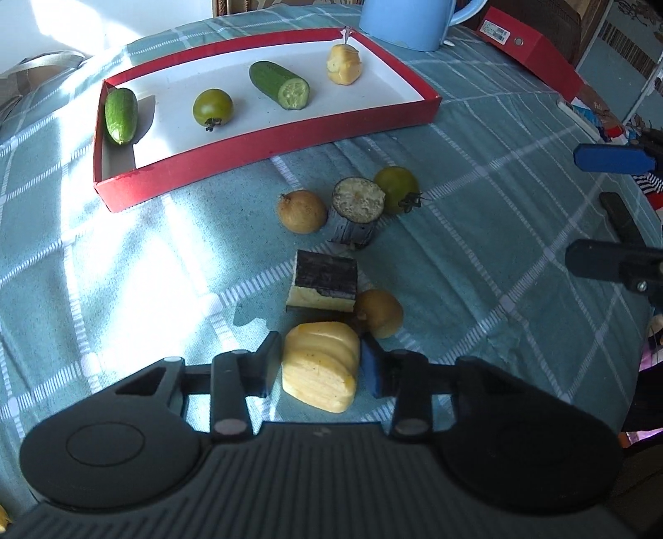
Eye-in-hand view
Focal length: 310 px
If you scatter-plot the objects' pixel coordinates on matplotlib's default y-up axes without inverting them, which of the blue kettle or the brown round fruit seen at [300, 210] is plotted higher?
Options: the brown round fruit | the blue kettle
the brown round fruit
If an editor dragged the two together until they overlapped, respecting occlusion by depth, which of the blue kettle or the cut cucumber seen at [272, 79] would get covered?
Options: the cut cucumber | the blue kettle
the blue kettle
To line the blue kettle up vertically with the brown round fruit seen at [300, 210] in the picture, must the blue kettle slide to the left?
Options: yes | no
yes
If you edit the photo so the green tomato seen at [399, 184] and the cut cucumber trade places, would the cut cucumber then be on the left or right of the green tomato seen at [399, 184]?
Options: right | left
right
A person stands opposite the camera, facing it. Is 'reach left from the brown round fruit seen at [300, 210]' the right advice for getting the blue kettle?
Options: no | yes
yes
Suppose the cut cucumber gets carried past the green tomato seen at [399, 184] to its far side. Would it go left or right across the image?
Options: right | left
right
